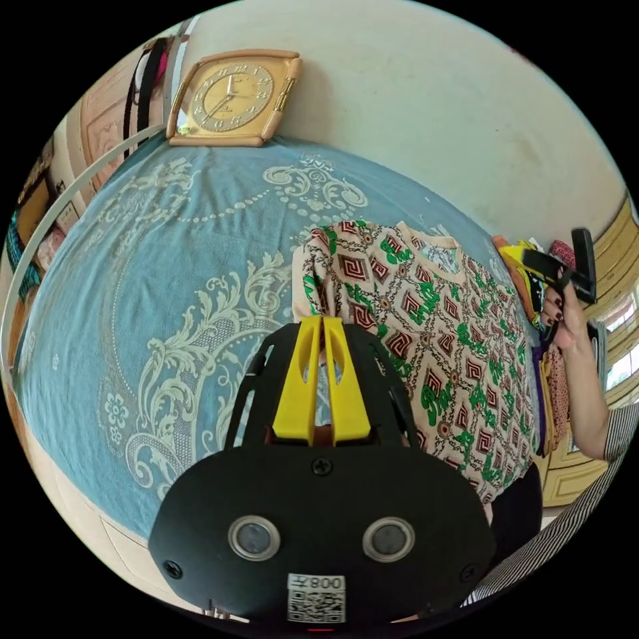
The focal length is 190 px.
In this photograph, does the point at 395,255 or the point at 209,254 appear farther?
the point at 395,255

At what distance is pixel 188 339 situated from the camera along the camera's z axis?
17.4 cm

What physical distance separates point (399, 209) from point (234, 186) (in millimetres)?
382

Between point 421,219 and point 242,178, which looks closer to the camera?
point 242,178

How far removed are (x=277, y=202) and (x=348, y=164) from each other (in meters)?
0.335

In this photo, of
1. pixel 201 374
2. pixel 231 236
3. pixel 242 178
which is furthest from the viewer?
pixel 242 178

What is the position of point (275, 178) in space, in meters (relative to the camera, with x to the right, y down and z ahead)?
(-0.101, -0.315, 0.320)

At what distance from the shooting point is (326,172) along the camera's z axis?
0.379 metres

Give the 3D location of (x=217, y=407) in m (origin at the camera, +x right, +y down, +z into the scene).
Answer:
(-0.105, 0.081, 0.159)

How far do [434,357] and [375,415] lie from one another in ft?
0.782

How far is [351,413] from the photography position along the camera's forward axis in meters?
0.068

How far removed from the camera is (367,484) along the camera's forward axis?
1.64 inches

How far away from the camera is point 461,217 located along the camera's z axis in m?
0.563

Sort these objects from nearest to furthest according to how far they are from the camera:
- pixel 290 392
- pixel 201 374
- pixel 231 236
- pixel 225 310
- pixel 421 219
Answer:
pixel 290 392
pixel 201 374
pixel 225 310
pixel 231 236
pixel 421 219

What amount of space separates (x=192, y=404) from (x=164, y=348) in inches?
2.74

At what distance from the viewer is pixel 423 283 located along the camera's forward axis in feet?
1.001

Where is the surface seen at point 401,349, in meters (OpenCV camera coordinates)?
(0.107, 0.032, 0.240)

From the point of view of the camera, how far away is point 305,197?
0.315 m

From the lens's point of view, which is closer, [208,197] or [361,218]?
[208,197]

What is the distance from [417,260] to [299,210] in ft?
0.799

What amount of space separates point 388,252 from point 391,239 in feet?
0.114

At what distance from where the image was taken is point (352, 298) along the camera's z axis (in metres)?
0.246

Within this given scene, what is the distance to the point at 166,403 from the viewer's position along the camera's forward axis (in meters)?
0.142
